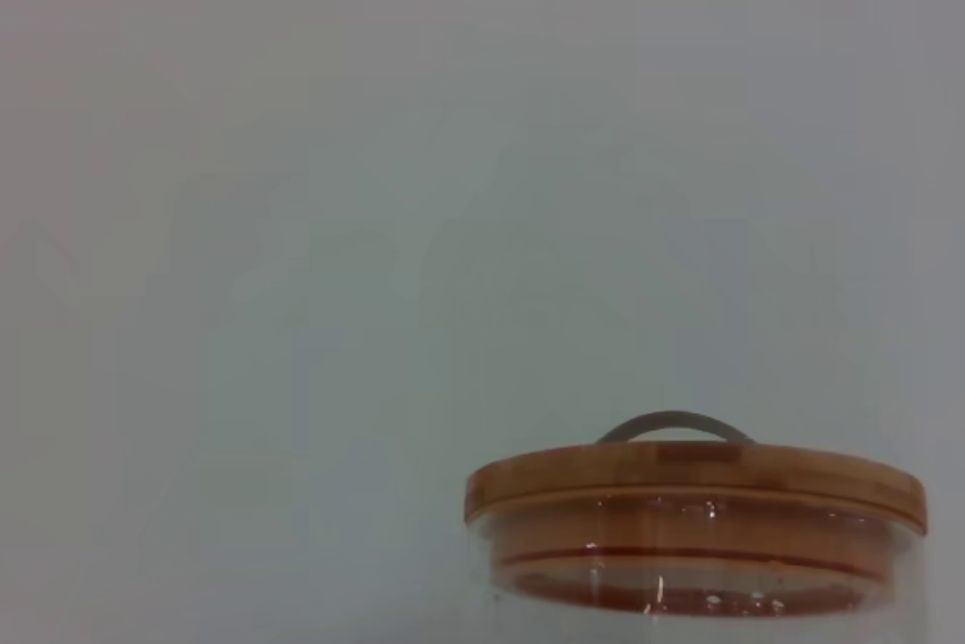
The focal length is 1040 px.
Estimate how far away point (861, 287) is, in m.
0.49
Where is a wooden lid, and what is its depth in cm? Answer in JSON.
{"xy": [738, 468], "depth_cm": 29.0}
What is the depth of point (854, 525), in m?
0.29
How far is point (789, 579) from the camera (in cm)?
29.4
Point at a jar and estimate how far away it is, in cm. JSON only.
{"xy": [697, 636], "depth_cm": 30.8}
